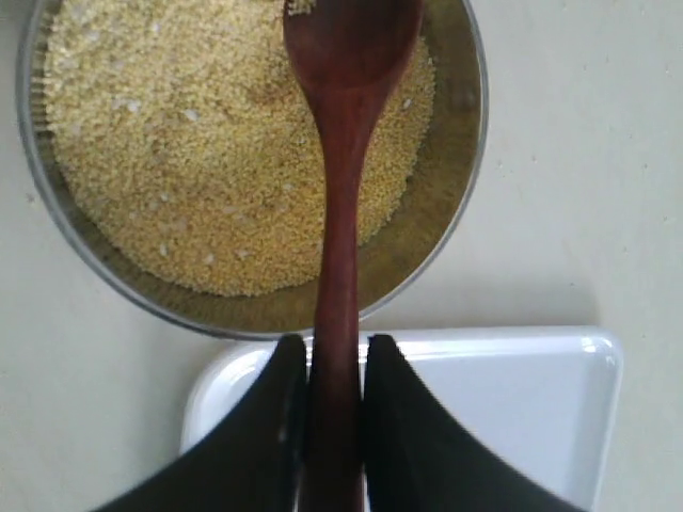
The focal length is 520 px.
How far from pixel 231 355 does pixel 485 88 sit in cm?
13.8

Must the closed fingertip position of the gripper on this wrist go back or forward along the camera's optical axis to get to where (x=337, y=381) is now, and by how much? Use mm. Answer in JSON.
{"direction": "back", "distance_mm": 20}

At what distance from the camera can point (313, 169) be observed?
183 mm

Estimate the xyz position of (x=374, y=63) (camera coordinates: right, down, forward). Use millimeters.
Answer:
(9, -44, 136)

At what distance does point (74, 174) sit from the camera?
0.140m

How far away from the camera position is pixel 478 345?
0.277 meters

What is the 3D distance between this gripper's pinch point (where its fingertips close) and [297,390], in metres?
0.030

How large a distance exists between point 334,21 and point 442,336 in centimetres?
16.8

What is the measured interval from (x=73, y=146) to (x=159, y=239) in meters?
0.034

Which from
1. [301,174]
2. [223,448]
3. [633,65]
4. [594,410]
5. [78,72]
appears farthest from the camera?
[594,410]

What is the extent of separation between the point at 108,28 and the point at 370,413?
0.116 meters

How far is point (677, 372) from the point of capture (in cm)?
36.7

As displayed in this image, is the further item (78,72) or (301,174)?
(301,174)

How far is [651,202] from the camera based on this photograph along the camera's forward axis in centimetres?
32.7

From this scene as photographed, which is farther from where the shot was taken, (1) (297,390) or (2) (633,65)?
(2) (633,65)

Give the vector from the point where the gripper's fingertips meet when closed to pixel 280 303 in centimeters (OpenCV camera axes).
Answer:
(-2.0, -0.9, 5.7)

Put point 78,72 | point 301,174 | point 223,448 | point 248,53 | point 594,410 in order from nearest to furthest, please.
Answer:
point 223,448 → point 78,72 → point 248,53 → point 301,174 → point 594,410

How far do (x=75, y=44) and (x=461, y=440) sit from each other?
0.128 metres

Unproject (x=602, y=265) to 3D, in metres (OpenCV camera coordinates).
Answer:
(0.156, 0.018, 0.316)

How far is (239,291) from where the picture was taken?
17.3 cm

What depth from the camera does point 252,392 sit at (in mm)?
90

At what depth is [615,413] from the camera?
0.341 m

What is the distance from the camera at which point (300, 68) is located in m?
0.140

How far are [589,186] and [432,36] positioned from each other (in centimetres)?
16.6

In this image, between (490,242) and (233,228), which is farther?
(490,242)

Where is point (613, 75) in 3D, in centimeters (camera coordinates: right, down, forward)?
(15.2, -8.9, 29.6)

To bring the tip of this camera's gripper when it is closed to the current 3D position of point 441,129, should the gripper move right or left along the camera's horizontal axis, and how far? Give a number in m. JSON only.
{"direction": "right", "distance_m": 0.037}
